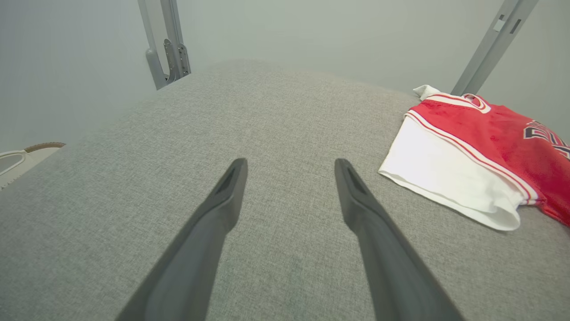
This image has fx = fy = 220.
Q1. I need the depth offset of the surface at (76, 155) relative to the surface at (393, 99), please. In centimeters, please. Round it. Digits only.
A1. -14

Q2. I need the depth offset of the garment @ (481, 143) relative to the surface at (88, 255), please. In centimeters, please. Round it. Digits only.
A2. 11

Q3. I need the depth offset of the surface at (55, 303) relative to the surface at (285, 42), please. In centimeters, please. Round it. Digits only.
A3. -56

